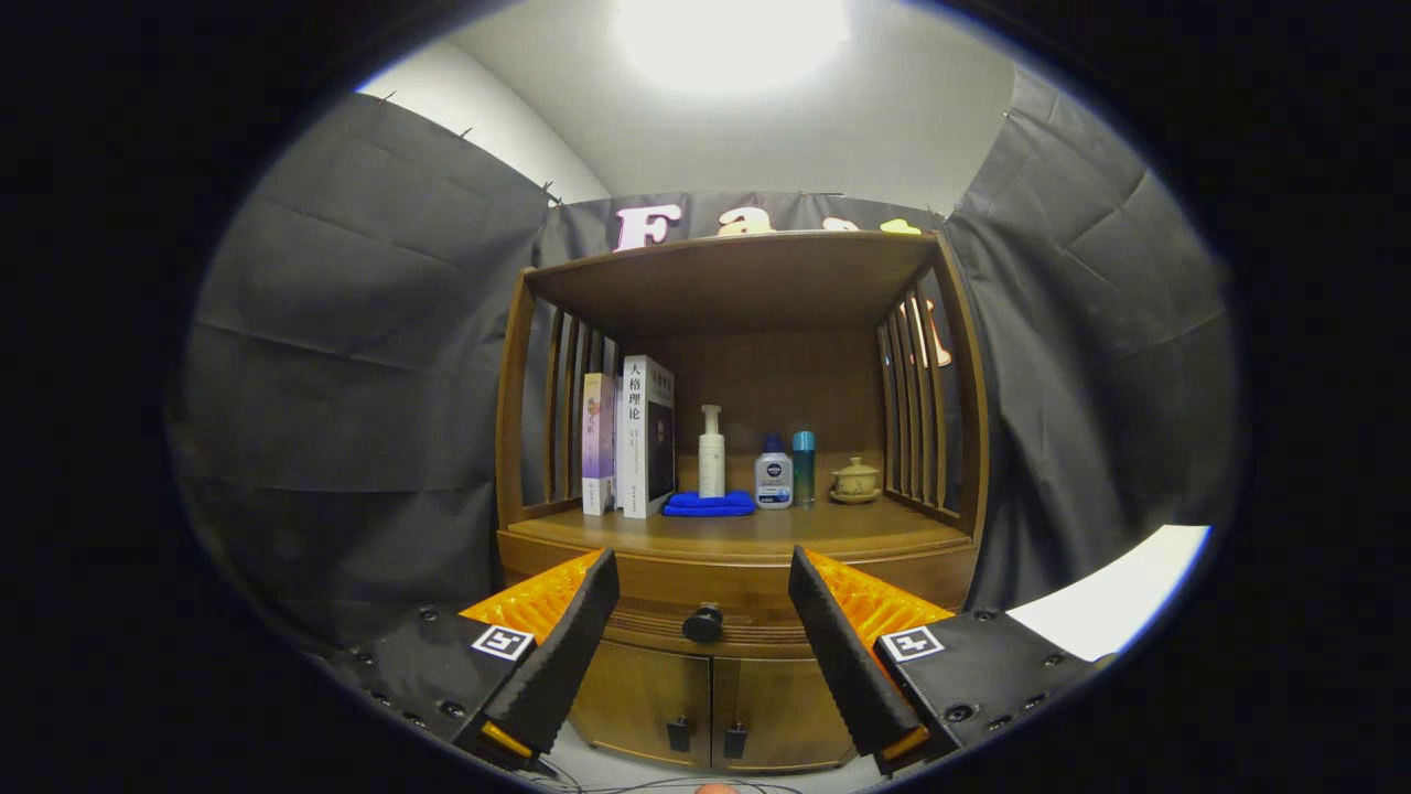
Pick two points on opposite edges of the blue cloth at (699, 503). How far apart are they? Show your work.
Real size ≈ 12.6 cm
Edges: (667, 503), (753, 503)
Apparent size = 753 − 667 = 86 px
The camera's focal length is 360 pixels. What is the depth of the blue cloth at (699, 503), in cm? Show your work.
Depth = focal length × real size ÷ apparent size = 360 × 12.6 ÷ 86 = 52.7 cm
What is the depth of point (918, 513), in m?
0.438
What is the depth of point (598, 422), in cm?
50.4
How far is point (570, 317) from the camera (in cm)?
56.8
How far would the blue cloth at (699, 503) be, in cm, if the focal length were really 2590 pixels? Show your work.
Depth = focal length × real size ÷ apparent size = 2590 × 12.6 ÷ 86 = 379.5 cm
